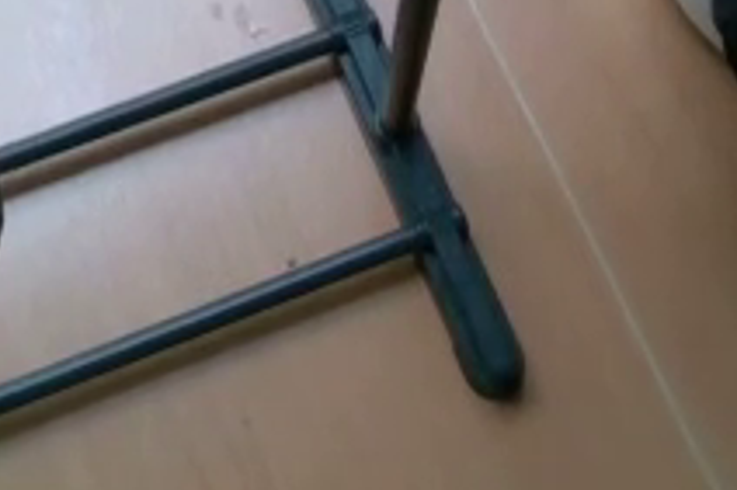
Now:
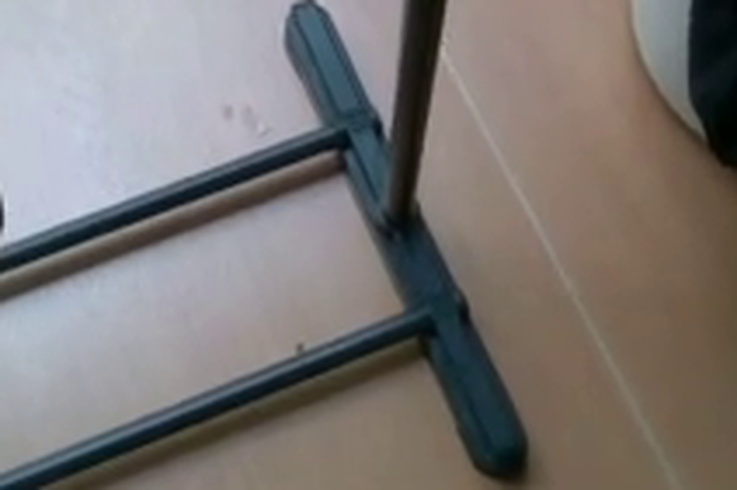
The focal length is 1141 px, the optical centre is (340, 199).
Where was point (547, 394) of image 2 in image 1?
[546, 314]
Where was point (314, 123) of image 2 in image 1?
[309, 26]
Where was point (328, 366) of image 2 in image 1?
[321, 283]
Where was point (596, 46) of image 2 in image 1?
out of view
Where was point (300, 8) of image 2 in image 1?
out of view
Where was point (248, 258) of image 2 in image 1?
[239, 168]
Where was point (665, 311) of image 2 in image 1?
[671, 229]
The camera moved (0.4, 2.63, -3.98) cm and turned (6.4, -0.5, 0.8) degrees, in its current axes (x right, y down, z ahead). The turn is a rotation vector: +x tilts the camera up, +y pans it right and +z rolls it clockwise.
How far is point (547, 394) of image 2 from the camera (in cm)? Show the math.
Match in image 1: (546, 314)
Lens distortion: small
Corrected for the turn = (546, 314) rotated by (-6.4, 0.5, -0.8) degrees = (563, 442)
Parallax in y = 442 - 394 = 48 px
Pixels from centre = 442 - 199 = 243 px
Depth = (focal length * move down - pixels from centre * move ahead) / parallax = (1141 * 2.63 - 243 * (-3.98)) / 48 = (3000.83 - (-967.14)) / 48 = 3967.97 / 48 = 82.7 cm
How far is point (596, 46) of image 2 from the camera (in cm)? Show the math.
Match in image 1: out of view, so can't triangulate
Depth by eye ≈ 96.2 cm
